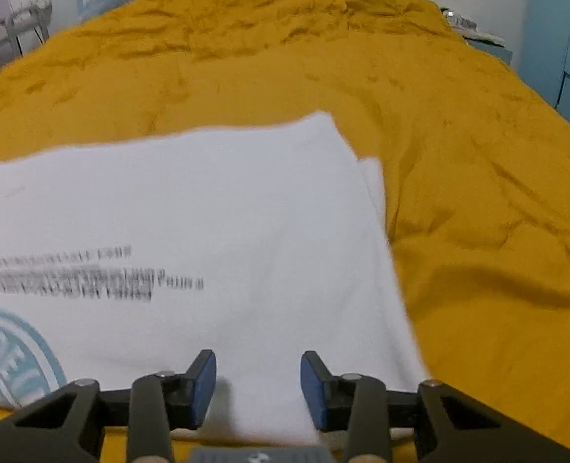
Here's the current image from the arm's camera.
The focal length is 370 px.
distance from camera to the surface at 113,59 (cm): 84.7
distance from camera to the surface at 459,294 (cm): 18.2
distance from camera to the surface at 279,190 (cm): 25.9
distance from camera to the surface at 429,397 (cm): 8.1
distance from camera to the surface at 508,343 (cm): 16.0
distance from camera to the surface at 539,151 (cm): 33.4
